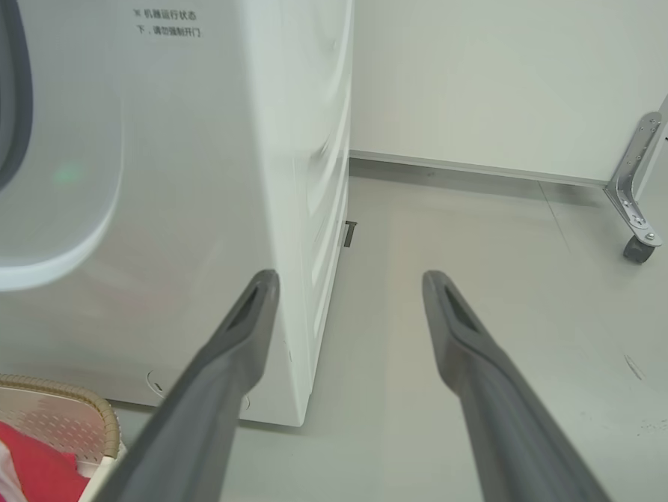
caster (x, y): (633, 246)
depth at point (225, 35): 147 mm
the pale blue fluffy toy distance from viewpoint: not in view
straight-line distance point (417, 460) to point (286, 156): 369 mm
